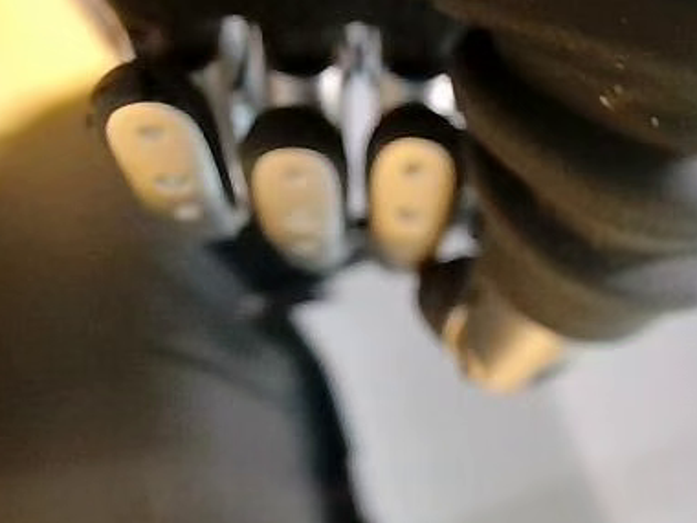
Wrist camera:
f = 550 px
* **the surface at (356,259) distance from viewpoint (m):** 0.11
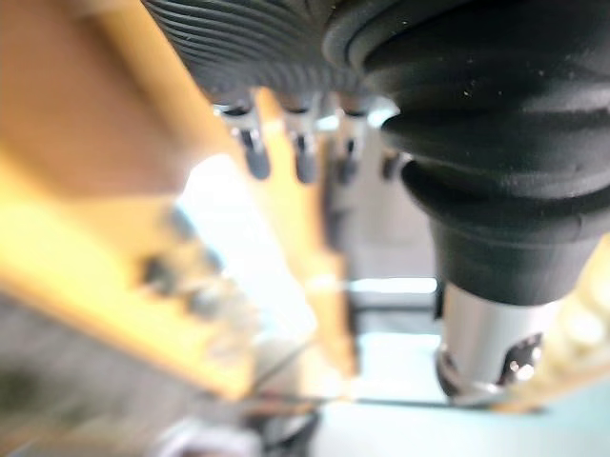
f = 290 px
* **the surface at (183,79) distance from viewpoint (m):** 0.22
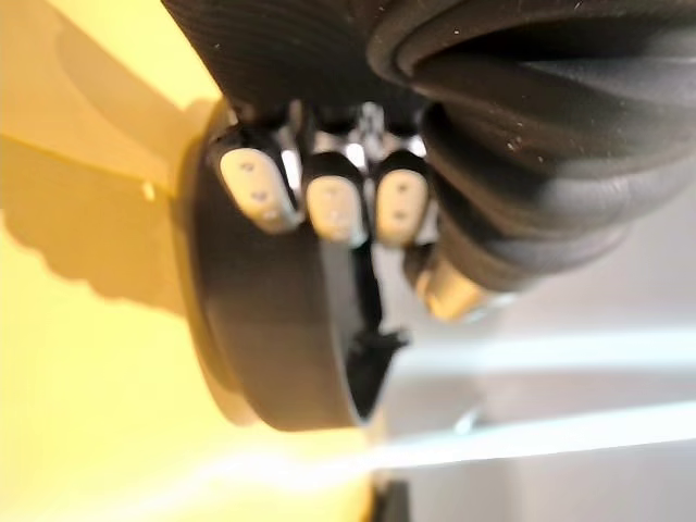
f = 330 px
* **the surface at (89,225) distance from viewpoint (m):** 0.06
